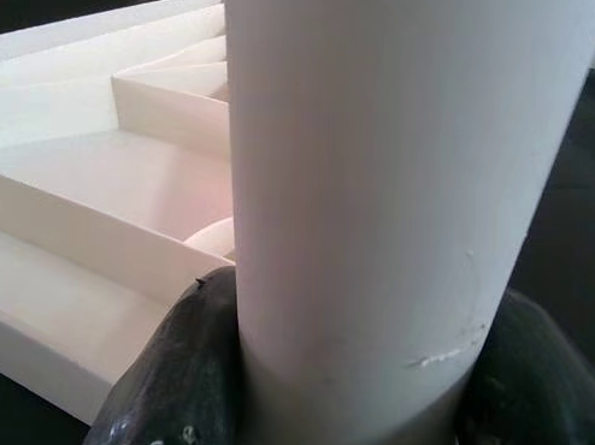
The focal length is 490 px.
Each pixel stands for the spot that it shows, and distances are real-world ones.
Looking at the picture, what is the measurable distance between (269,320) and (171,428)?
0.017 metres

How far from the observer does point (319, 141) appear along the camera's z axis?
0.169ft

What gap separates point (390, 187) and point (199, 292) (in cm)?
3.8

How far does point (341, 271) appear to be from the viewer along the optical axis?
5.3cm

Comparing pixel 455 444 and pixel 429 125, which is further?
pixel 455 444

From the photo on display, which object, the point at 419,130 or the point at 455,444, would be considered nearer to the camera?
the point at 419,130

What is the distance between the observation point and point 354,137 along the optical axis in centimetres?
5.0

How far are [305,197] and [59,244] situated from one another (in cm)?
16.4

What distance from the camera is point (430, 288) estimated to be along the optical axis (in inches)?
2.15

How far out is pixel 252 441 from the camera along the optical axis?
0.071 m

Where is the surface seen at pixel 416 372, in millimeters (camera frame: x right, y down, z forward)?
(15, 18, 59)

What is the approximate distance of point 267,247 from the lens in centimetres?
5.7

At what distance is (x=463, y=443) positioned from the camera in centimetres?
6.6

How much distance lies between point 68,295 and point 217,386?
0.133 m

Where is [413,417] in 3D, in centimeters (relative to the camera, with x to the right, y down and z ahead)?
(1.5, 2.6, 6.3)

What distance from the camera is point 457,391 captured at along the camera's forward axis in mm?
64

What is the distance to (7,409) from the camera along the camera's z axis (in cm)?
16.1

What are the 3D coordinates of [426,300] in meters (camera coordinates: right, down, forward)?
(0.015, 0.009, 0.055)
